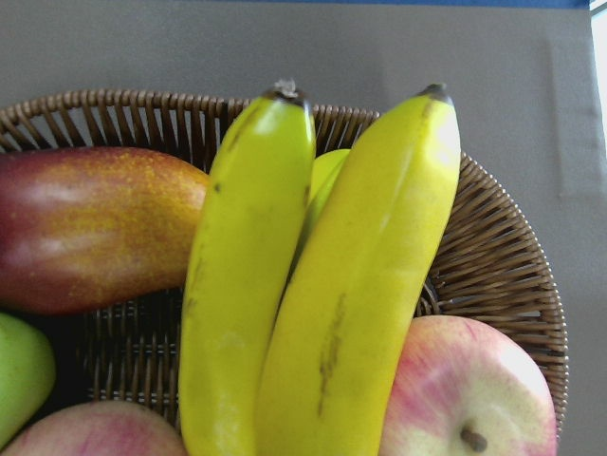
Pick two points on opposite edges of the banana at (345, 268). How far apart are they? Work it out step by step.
True size ≈ 3.9 cm
Endpoints: (301, 255), (419, 291)
Size in pixels = √((419 - 301)² + (291 - 255)²) = 123 px
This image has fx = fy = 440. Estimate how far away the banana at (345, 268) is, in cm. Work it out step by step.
Depth = focal length · true size / size in pixels = 440 · 3.9 / 123 = 14.0 cm
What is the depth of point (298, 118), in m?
0.139
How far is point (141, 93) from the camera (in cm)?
18.2
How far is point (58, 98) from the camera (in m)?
0.178
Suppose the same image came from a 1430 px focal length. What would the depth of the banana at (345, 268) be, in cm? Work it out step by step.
Depth = focal length · true size / size in pixels = 1430 · 3.9 / 123 = 45.3 cm
